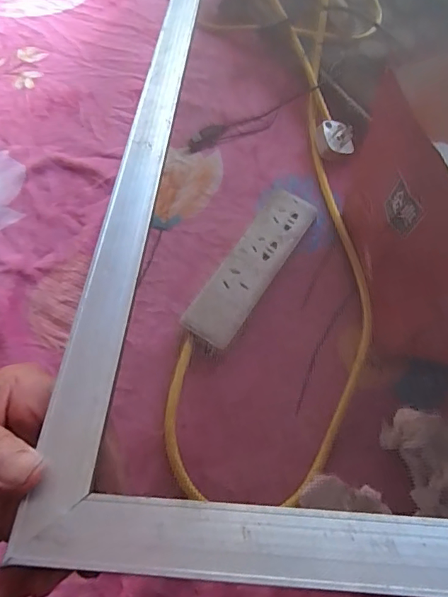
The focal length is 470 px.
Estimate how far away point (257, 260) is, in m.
0.469
